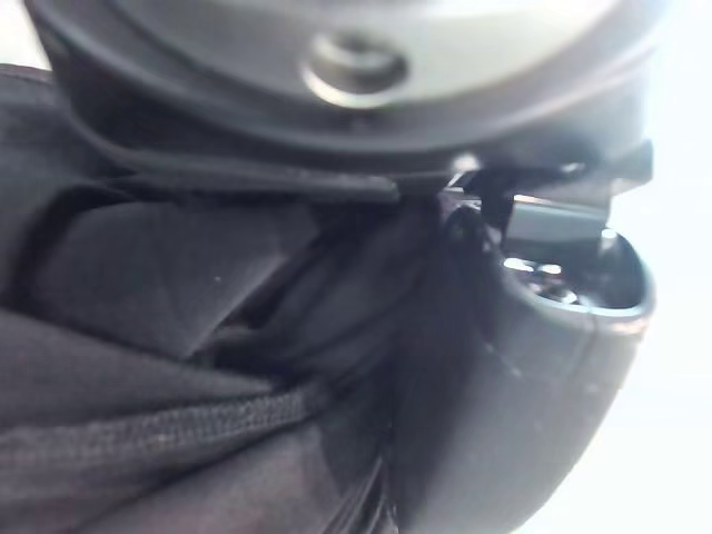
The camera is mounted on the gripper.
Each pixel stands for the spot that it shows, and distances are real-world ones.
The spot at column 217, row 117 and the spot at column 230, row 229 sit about 2.4 cm from each other.
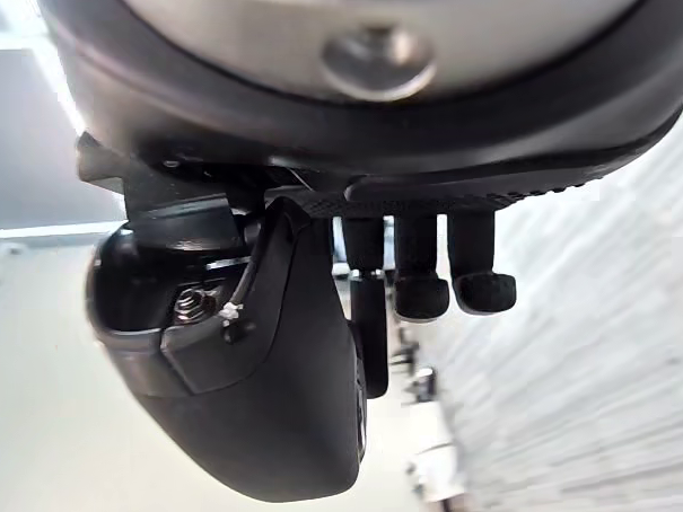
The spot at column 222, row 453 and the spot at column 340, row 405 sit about 2.6 cm from each other.
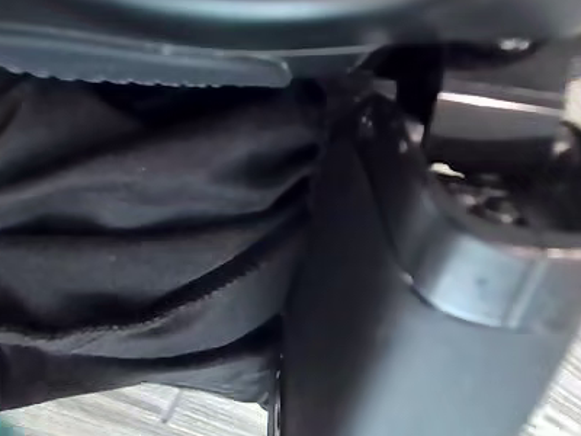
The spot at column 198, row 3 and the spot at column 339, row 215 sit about 3.5 cm from each other.
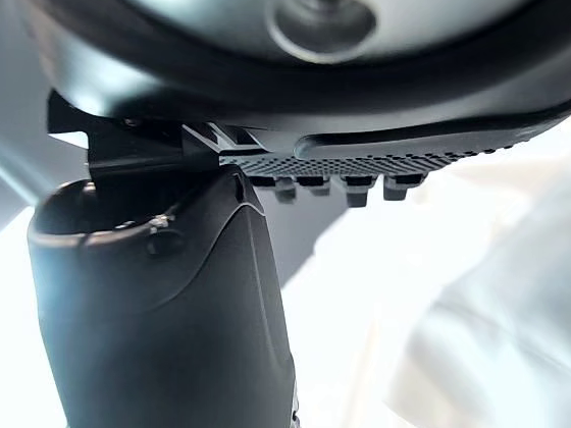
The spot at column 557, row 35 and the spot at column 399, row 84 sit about 2.5 cm from each other.
